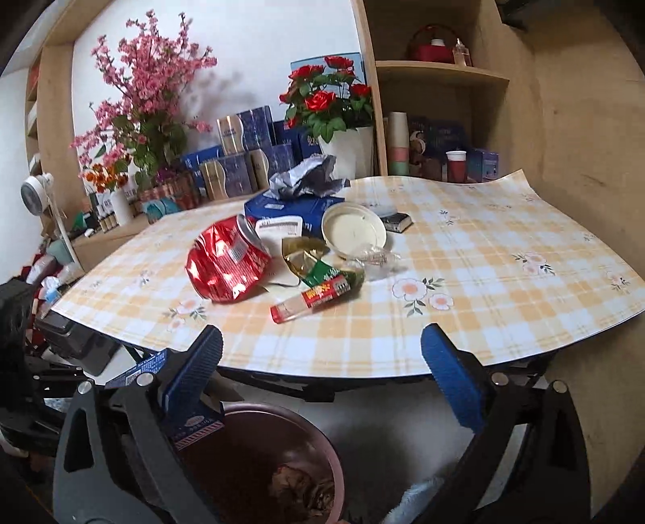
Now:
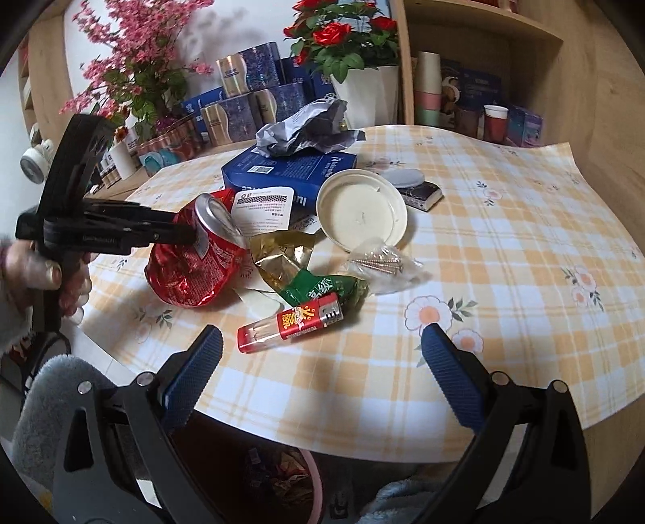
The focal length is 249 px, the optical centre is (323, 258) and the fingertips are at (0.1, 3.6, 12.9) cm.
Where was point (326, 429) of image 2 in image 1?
[348, 362]
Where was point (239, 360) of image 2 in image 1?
[272, 328]
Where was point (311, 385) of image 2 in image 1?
[332, 336]
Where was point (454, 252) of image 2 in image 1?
[424, 254]
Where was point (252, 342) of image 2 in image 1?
[283, 313]
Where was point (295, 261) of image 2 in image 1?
[312, 255]
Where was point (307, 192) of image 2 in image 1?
[312, 220]
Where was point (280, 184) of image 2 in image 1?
[292, 214]
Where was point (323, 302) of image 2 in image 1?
[334, 280]
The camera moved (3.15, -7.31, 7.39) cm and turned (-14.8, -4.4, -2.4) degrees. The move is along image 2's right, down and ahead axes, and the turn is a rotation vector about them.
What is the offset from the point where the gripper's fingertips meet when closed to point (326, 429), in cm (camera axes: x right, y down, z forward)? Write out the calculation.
Same point in image 1: (348, 362)
Lens distortion: too large to triangulate
Depth ≈ 12.9 cm
Right of the camera ≈ 0.2 cm
Down from the camera ≈ 10.7 cm
From the fingertips = (right, down, depth) - fingertips = (0.2, 10.7, 12.9) - (0.1, 3.6, 12.9) = (0.1, 7.1, 0.0) cm
Is that point where the fingertips would close? no
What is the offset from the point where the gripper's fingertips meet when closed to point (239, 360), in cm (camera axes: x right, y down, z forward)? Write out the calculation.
Same point in image 1: (272, 328)
Lens distortion: too large to triangulate
Depth ≈ 17.2 cm
Right of the camera ≈ -6.5 cm
Down from the camera ≈ 7.8 cm
From the fingertips = (right, down, depth) - fingertips = (-6.5, 7.8, 17.2) - (0.1, 3.6, 12.9) = (-6.6, 4.2, 4.3) cm
Is that point where the fingertips would close? no
